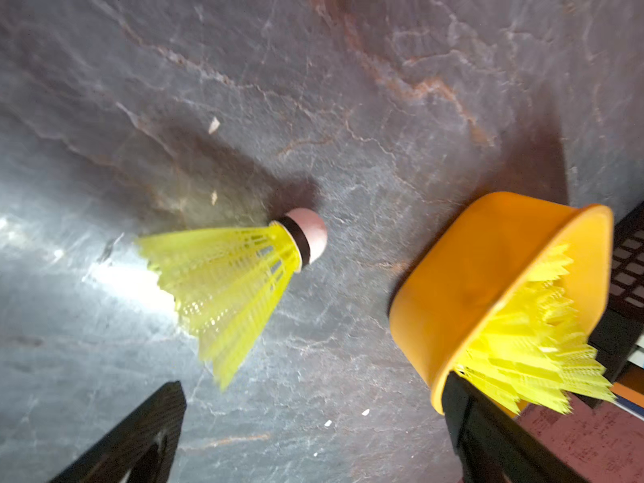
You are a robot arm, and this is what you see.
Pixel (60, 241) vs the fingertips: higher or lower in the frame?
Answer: higher
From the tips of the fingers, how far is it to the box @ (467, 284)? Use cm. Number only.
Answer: 12.3
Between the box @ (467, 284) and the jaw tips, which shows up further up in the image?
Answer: the box @ (467, 284)
